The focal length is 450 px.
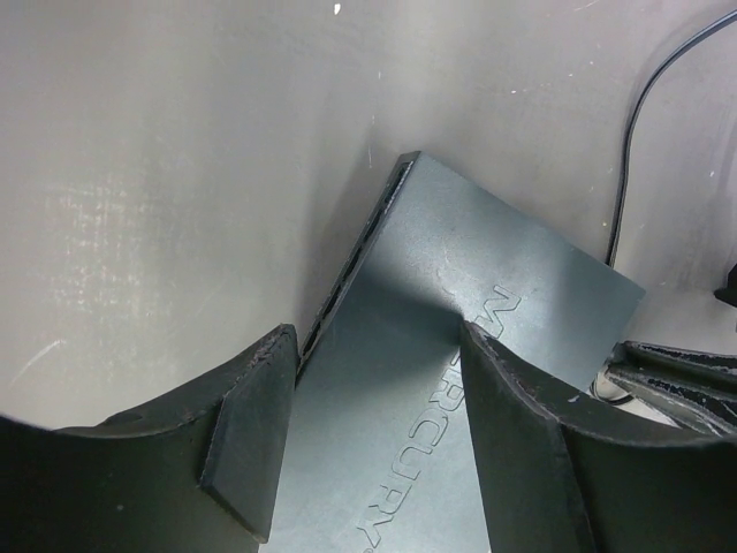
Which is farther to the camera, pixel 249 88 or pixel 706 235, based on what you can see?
pixel 706 235

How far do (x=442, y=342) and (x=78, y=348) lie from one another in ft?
0.400

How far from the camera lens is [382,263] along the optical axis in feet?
0.448

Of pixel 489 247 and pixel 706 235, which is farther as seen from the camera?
pixel 706 235

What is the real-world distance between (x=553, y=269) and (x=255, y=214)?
0.332 ft

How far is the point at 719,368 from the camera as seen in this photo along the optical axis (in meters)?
0.152

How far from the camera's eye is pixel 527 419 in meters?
0.079

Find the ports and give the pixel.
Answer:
(354,260)

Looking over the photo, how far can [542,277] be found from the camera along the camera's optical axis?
0.149 meters

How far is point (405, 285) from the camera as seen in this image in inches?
5.50

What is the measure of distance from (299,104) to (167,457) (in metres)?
0.118

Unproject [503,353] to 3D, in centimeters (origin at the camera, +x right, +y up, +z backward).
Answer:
(3.3, -1.9, -11.3)

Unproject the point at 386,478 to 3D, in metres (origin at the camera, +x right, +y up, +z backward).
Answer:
(0.004, -0.069, -0.154)

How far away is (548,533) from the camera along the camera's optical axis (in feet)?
0.238

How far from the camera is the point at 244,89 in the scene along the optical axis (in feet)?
0.466

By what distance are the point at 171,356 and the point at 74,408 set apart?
3.7cm

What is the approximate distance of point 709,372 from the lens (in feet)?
0.502
